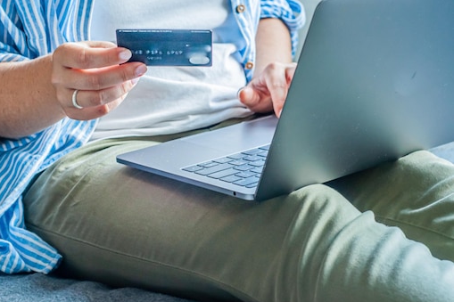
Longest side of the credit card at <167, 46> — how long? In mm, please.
84 mm, roughly.

